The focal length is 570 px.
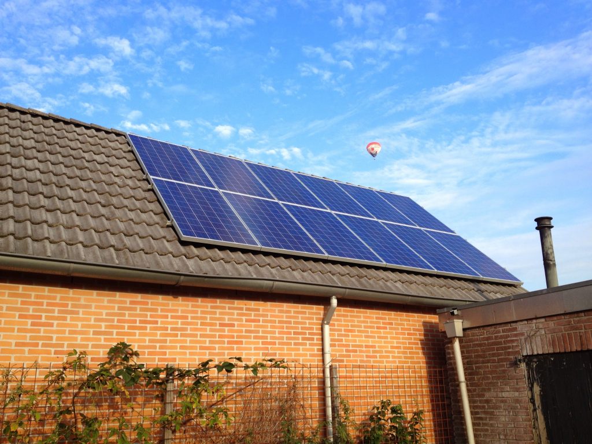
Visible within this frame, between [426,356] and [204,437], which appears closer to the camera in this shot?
[204,437]

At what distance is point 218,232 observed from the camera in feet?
26.6

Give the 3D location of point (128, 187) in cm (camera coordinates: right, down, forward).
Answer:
(-254, -52, 866)

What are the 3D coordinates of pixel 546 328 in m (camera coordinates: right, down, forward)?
(3.39, 1.44, 7.75)

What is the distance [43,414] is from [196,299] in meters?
2.22

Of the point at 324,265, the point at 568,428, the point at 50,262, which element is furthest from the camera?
the point at 324,265

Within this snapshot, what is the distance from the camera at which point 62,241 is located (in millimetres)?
6559

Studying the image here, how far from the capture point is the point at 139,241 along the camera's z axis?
7.29 meters

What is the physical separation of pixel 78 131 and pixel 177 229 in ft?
12.5

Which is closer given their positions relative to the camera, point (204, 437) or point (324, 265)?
point (204, 437)

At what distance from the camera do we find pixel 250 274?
7645mm

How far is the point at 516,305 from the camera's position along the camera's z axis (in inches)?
321

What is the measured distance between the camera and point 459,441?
8.73 meters

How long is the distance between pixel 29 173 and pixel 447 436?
745cm

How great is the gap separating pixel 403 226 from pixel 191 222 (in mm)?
5318

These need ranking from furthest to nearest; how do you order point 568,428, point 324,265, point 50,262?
1. point 324,265
2. point 568,428
3. point 50,262

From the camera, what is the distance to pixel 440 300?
941 centimetres

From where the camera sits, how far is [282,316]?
8.09m

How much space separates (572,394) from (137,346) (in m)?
5.54

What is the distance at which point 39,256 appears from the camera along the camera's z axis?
240 inches

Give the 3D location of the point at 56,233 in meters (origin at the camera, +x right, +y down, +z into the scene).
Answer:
(-2.81, 0.13, 6.71)

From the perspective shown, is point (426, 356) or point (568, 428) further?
point (426, 356)

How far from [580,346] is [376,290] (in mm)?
2810
